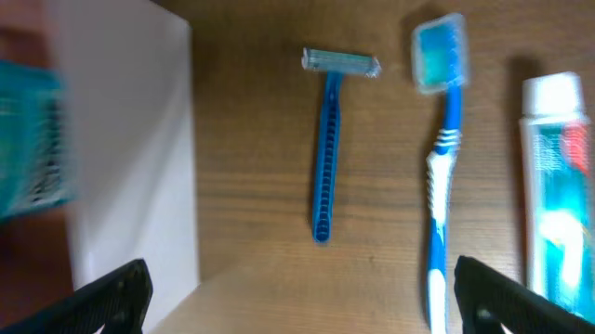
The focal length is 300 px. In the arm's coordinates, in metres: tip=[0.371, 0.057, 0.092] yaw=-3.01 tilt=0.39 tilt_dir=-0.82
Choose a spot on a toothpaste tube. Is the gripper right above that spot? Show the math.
Toothpaste tube: pixel (554, 123)
Where the gripper would land: (331, 203)
Offset right in the picture ≈ 0.106 m
Offset up in the picture ≈ 0.049 m
Picture right, in the arm's axes = (cos(yaw), sin(yaw)) = (cos(-3.01), sin(-3.01)) = (-0.991, -0.131)
Picture up, in the arm's axes = (-sin(yaw), cos(yaw)) = (0.131, -0.991)
Move = offset right × picture right + offset up × picture up = 0.106 × (-0.991, -0.131) + 0.049 × (0.131, -0.991) = (-0.099, -0.062) m
New position = tip + move = (0.371, 0.057) + (-0.099, -0.062) = (0.272, -0.005) m
Distance to move = √((-0.099)² + (-0.062)²) = 0.117 m
Lined up (within 0.02 m)? 0.117 ≥ 0.02, so no
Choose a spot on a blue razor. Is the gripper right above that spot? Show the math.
Blue razor: pixel (336, 63)
Where the gripper would land: (331, 203)
Offset right in the picture ≈ 0.003 m
Offset up in the picture ≈ 0.082 m
Picture right, in the arm's axes = (cos(yaw), sin(yaw)) = (cos(-3.01), sin(-3.01)) = (-0.991, -0.131)
Picture up, in the arm's axes = (-sin(yaw), cos(yaw)) = (0.131, -0.991)
Move = offset right × picture right + offset up × picture up = 0.003 × (-0.991, -0.131) + 0.082 × (0.131, -0.991) = (0.008, -0.082) m
New position = tip + move = (0.371, 0.057) + (0.008, -0.082) = (0.379, -0.025) m
Distance to move = √(0.008² + (-0.082)²) = 0.082 m
Lined up (within 0.02 m)? 0.082 ≥ 0.02, so no
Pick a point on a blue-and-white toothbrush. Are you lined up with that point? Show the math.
Blue-and-white toothbrush: pixel (439, 49)
Where the gripper would land: (331, 203)
Offset right in the picture ≈ 0.056 m
Offset up in the picture ≈ 0.088 m
Picture right, in the arm's axes = (cos(yaw), sin(yaw)) = (cos(-3.01), sin(-3.01)) = (-0.991, -0.131)
Picture up, in the arm's axes = (-sin(yaw), cos(yaw)) = (0.131, -0.991)
Move = offset right × picture right + offset up × picture up = 0.056 × (-0.991, -0.131) + 0.088 × (0.131, -0.991) = (-0.044, -0.095) m
New position = tip + move = (0.371, 0.057) + (-0.044, -0.095) = (0.327, -0.038) m
Distance to move = √((-0.044)² + (-0.095)²) = 0.105 m
Lined up (within 0.02 m)? 0.105 ≥ 0.02, so no
